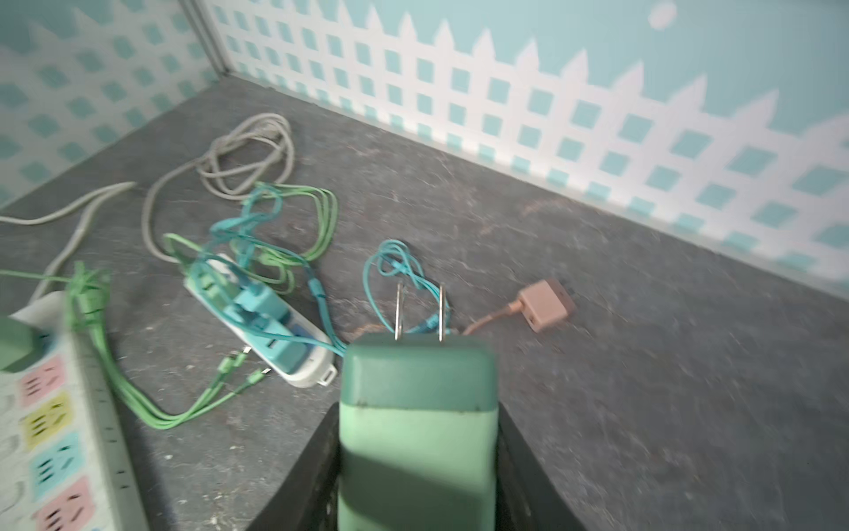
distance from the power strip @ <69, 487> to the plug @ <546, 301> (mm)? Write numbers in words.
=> four hundred thirty-eight millimetres
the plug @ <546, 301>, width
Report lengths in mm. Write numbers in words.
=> fifty millimetres
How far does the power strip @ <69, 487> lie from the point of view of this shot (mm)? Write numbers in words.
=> two hundred thirty-four millimetres
